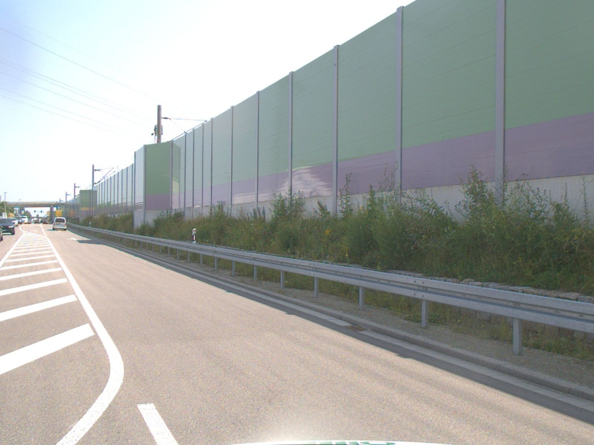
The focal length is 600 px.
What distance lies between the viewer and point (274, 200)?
24044 mm

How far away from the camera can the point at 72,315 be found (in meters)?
10.0

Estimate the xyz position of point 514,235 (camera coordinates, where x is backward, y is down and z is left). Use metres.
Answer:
(-10.18, 0.21, -3.73)

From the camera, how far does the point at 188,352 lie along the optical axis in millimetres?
7252

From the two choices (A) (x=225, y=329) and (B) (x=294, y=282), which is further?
(B) (x=294, y=282)

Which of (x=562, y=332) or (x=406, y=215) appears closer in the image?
(x=562, y=332)

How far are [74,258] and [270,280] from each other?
12.2 metres

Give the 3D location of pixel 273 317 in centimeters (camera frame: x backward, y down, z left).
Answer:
(-1015, 154, 39)

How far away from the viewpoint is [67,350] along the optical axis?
7332 millimetres

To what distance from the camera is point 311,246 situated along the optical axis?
1748 cm

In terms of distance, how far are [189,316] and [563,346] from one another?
5838 mm

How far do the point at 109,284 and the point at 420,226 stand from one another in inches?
304

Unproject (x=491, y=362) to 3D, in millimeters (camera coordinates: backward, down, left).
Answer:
(-6917, 1557, -2266)

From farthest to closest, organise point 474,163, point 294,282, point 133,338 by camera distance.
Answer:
point 294,282 → point 474,163 → point 133,338

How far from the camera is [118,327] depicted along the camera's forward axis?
29.4 feet

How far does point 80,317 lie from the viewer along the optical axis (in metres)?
9.72

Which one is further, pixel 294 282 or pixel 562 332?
pixel 294 282

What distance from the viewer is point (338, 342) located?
8216mm

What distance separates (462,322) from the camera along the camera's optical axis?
953 centimetres

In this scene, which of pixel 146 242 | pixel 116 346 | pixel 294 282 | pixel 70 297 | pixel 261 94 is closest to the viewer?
pixel 116 346

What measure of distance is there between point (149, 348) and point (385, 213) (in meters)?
7.45

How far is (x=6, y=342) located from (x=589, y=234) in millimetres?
8281

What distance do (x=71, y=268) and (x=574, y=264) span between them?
1554 cm
